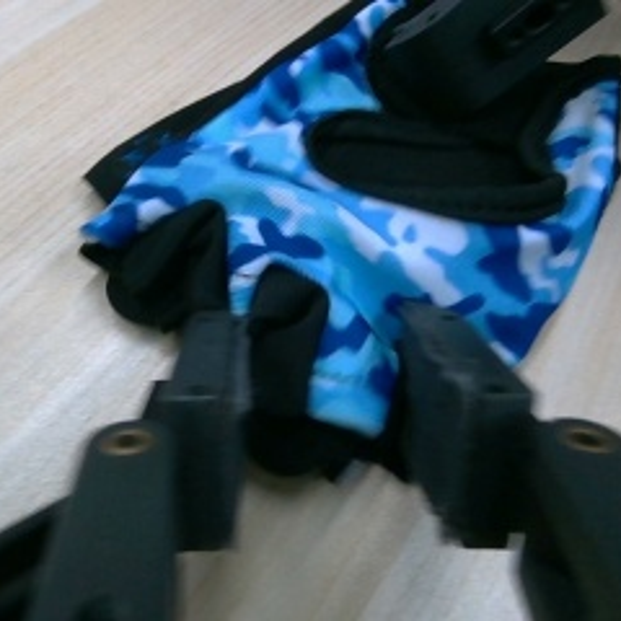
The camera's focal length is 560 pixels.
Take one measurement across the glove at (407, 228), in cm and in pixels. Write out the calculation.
Physical span ≈ 8.7 cm
Edge pixels: (260, 68), (524, 356)
Span in pixels = √((524 - 260)² + (356 - 68)²) = 391 px
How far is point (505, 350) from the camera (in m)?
0.106
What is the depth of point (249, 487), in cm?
10.4
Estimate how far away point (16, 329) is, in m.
0.111
